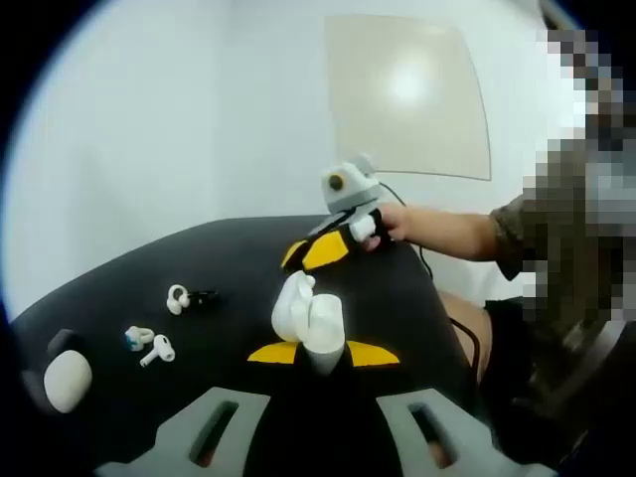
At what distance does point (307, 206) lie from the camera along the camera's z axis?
72.4 cm

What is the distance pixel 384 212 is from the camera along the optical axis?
0.915ft

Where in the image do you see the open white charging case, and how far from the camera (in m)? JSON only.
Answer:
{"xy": [309, 320], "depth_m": 0.108}

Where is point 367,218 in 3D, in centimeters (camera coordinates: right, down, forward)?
(4.9, -3.0, 23.9)

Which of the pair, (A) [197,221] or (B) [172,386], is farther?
(A) [197,221]

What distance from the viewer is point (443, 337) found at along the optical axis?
0.405 feet

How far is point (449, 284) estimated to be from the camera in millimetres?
691

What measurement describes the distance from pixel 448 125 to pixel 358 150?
1.114 ft

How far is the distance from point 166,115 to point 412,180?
867 mm

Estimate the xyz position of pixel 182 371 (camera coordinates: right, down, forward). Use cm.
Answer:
(-9.4, 8.4, 9.6)

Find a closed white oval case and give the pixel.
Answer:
(67, 380)

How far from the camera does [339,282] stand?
223mm

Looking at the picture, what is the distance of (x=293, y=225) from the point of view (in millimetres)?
559

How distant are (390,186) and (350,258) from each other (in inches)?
17.90

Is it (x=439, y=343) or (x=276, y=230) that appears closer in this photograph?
(x=439, y=343)

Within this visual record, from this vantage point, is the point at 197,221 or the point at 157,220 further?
the point at 197,221

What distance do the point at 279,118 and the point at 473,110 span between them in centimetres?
70.6

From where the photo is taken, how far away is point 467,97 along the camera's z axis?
47.8 centimetres

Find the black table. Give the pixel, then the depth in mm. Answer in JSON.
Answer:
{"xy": [229, 259], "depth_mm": 311}

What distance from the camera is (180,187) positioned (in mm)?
587
